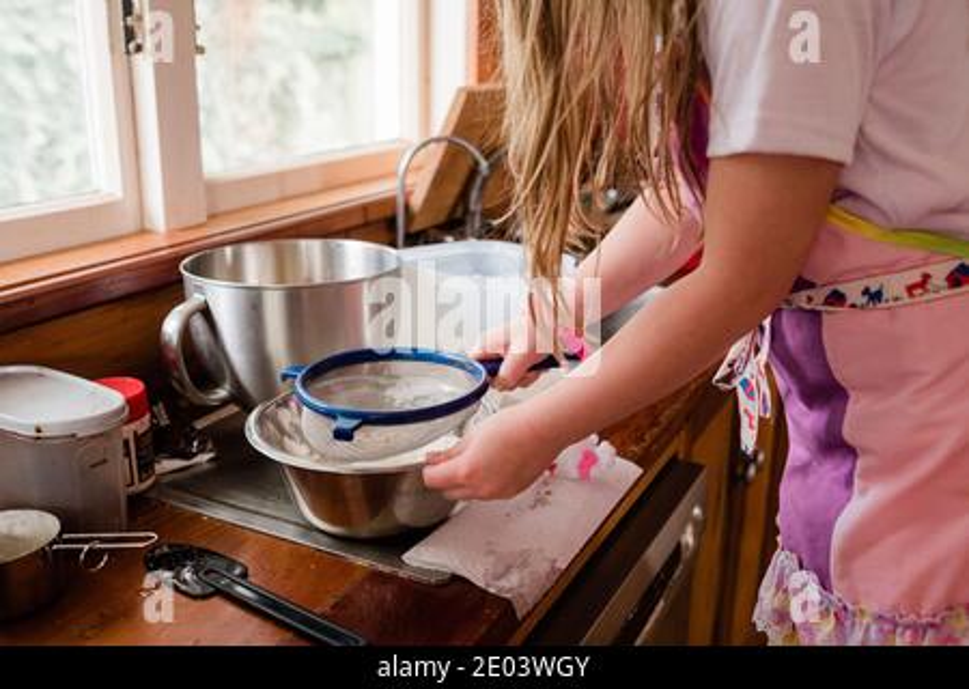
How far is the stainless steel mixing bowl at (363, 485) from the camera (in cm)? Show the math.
Edge pixels: (245, 420), (453, 508)
Physical span ≈ 17.5 cm
Apparent span = sqrt((453 - 245)^2 + (508 - 420)^2) = 226 px
Focal length ≈ 950 px
Depth = focal length * physical span / apparent span = 950 * 17.5 / 226 = 73.6 cm
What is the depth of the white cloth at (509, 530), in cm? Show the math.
Edge pixels: (403, 558), (642, 470)
Physical span ≈ 20.6 cm
Apparent span = sqrt((642 - 403)^2 + (558 - 470)^2) = 255 px
Depth = focal length * physical span / apparent span = 950 * 20.6 / 255 = 76.7 cm
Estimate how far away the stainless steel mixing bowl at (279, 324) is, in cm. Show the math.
Edge pixels: (161, 324), (397, 323)
Physical span ≈ 22.7 cm
Apparent span = sqrt((397 - 161)^2 + (324 - 323)^2) = 236 px
Depth = focal length * physical span / apparent span = 950 * 22.7 / 236 = 91.4 cm
